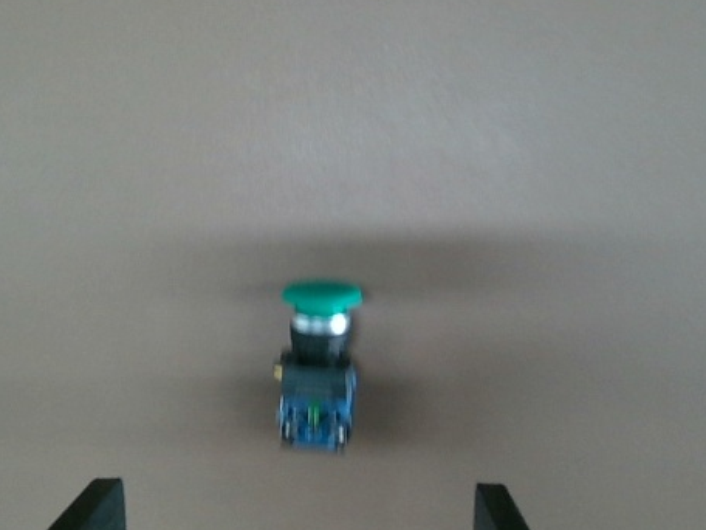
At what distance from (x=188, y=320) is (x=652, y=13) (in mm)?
269

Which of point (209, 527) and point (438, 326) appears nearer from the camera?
point (438, 326)

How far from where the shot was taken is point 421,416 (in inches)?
12.17

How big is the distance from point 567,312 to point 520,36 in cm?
13.4

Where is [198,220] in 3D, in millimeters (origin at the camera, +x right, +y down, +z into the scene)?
(-79, -22, 305)

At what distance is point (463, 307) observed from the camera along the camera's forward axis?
301 millimetres

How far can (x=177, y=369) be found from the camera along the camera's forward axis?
316 mm

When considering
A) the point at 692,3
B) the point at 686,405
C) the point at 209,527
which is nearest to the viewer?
the point at 692,3

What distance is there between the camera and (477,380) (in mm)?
305

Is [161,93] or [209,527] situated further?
[209,527]

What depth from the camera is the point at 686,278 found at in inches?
11.46

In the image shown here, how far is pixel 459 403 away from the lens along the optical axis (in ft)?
1.006

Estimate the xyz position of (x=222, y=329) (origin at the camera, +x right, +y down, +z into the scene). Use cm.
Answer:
(-6.8, 3.4, 31.1)

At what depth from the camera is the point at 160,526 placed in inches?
12.89

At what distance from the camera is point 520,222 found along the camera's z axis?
0.294m

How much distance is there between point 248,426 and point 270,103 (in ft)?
0.550

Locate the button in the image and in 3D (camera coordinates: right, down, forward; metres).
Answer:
(316, 361), at (-0.017, 0.046, 0.286)

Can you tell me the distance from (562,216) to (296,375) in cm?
14.9
